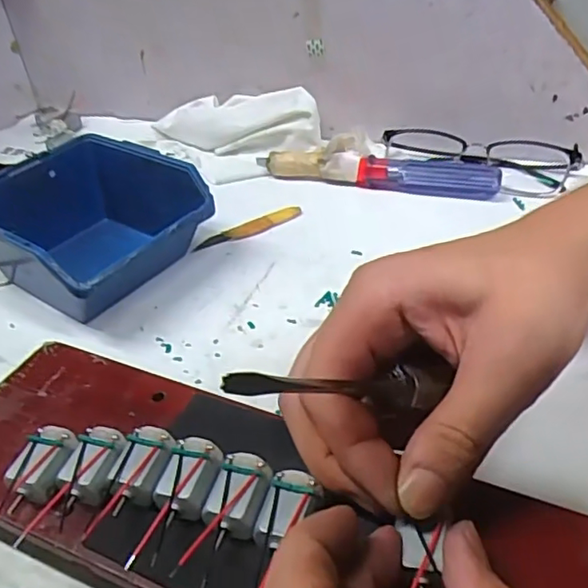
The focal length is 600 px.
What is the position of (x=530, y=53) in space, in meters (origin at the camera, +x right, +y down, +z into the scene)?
(0.167, -0.170, 0.421)

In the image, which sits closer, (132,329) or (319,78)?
(132,329)

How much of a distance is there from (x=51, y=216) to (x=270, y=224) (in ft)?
0.52

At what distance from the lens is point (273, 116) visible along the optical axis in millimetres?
478

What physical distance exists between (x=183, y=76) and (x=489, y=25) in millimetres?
256

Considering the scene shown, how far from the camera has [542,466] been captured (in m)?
0.26

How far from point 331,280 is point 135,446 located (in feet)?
0.57

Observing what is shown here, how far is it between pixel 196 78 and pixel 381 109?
164 mm

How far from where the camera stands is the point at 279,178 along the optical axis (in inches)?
18.35

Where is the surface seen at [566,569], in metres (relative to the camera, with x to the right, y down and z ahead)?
(0.089, 0.090, 0.195)

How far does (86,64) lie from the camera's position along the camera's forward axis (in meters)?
0.57

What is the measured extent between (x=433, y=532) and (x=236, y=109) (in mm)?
400

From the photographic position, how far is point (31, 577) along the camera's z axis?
9.17 inches

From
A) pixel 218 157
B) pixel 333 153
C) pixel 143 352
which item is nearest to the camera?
pixel 143 352

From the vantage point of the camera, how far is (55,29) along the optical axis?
0.56m

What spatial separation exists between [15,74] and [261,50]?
0.27 meters

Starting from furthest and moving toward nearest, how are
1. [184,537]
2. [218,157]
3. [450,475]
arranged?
[218,157] > [184,537] > [450,475]

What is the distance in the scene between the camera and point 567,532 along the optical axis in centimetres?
20.6

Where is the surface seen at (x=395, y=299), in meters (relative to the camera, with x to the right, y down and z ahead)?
(0.034, 0.002, 0.200)

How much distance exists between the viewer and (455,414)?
19.2 cm

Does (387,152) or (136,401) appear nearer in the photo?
(136,401)

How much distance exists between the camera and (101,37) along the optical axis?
544 millimetres
